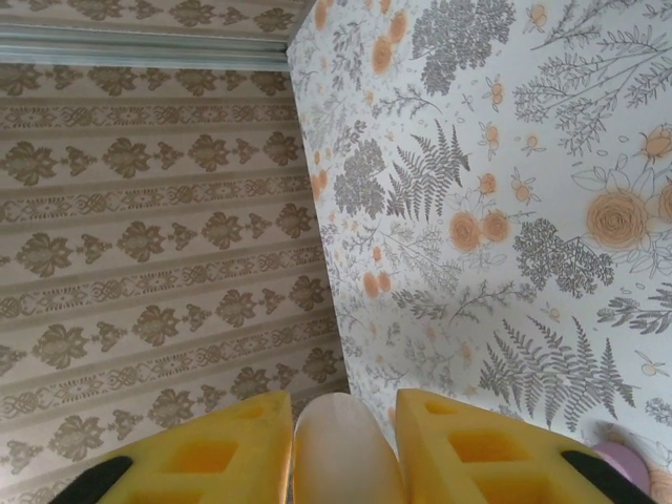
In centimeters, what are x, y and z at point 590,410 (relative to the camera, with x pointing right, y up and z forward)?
(19.8, -12.5, 32.0)

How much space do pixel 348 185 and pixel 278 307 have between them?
0.285 meters

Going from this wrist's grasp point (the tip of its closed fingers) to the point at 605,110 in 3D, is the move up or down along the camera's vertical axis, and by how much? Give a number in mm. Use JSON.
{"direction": "up", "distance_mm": 131}

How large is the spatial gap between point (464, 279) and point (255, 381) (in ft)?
1.537

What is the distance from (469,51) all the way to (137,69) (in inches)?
23.00

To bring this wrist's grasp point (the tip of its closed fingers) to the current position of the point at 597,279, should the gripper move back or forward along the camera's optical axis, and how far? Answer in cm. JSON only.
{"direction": "forward", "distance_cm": 20.4}

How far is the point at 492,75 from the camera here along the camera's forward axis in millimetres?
350

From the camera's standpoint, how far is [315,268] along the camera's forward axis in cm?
80.4

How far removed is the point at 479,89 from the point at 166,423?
2.190 feet

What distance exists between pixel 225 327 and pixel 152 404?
0.167m

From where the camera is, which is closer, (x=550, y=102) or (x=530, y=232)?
(x=550, y=102)

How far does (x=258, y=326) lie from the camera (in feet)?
2.459

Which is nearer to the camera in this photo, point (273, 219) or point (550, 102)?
point (550, 102)

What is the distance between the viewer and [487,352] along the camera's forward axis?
41.1 cm

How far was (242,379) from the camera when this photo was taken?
72.8 cm

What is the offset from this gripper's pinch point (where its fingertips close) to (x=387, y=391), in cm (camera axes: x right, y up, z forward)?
(7.1, -17.1, 51.3)

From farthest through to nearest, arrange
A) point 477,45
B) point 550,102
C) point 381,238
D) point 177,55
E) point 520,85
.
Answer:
1. point 177,55
2. point 381,238
3. point 477,45
4. point 520,85
5. point 550,102

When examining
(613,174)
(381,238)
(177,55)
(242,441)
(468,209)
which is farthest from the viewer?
(177,55)

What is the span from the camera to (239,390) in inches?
28.54

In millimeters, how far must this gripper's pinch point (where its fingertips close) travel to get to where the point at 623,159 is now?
275

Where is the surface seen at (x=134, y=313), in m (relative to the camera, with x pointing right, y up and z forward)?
(-0.334, -0.101, 0.666)

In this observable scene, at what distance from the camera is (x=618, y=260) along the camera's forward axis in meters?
0.282

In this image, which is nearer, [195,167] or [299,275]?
[195,167]

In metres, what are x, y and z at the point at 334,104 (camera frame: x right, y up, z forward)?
(-0.007, 0.219, 0.608)

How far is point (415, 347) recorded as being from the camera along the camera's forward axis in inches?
20.61

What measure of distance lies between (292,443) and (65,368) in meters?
0.681

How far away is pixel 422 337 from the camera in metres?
0.506
